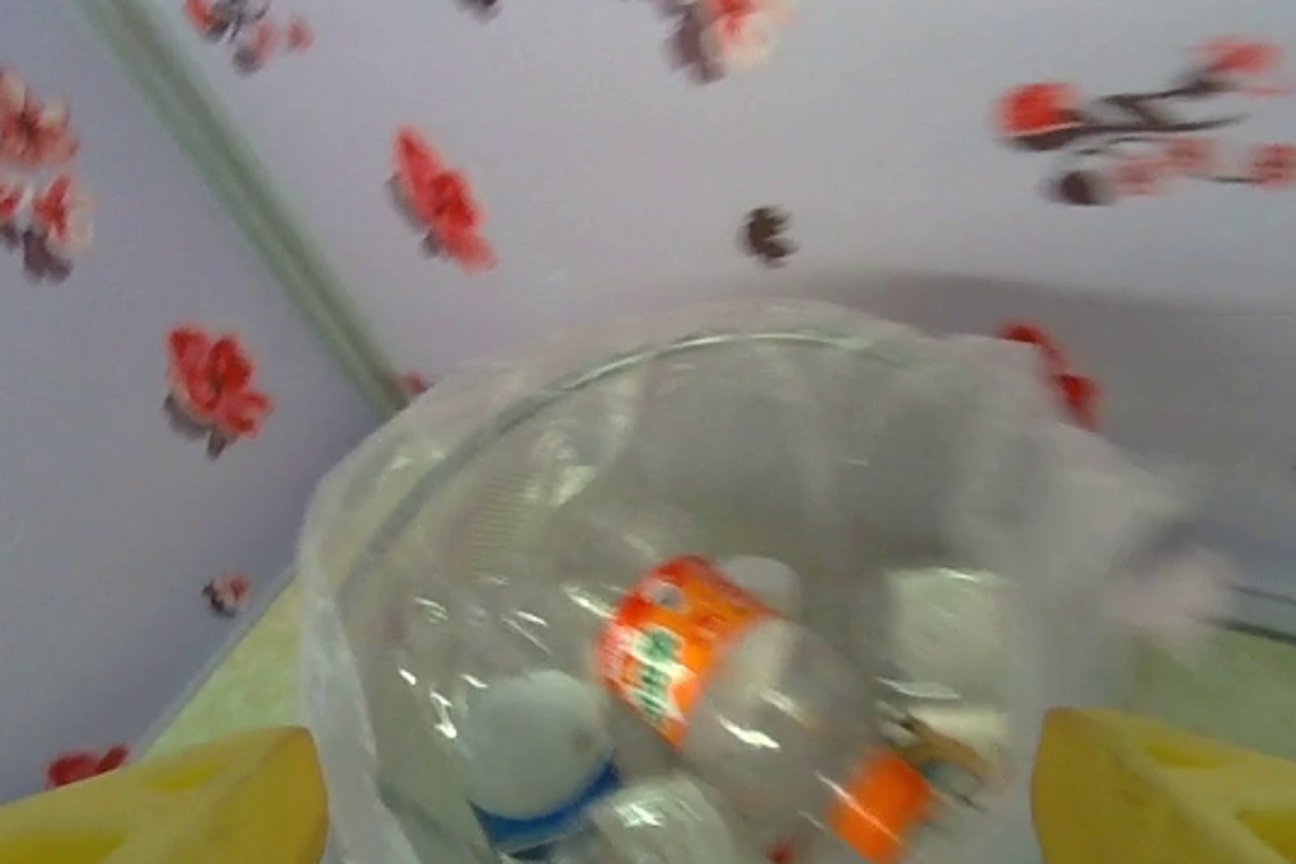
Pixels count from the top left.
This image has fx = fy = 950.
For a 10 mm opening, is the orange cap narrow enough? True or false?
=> False.
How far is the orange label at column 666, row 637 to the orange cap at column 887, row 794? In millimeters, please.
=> 84
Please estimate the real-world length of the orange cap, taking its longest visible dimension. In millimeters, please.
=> 30
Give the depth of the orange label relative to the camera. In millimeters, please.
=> 316
